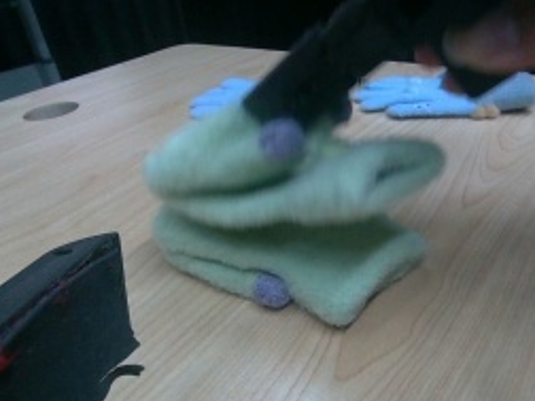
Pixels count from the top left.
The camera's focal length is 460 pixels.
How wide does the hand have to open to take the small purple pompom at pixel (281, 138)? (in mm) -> I'd put it at 16 millimetres.
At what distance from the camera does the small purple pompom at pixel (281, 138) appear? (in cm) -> The small purple pompom at pixel (281, 138) sits about 16.1 centimetres away.
